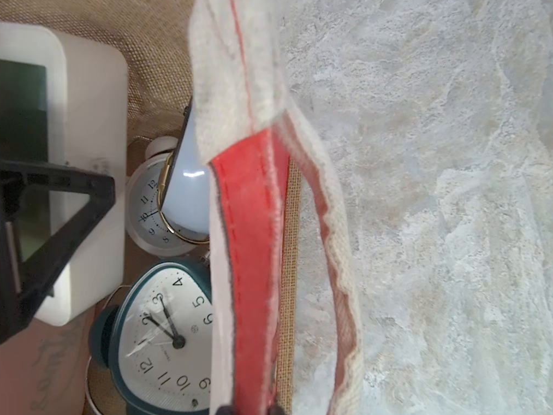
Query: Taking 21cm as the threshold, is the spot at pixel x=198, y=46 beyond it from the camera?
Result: No.
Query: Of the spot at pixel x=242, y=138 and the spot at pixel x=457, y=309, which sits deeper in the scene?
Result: spot at pixel x=457, y=309
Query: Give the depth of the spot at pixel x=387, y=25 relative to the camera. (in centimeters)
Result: 36.0
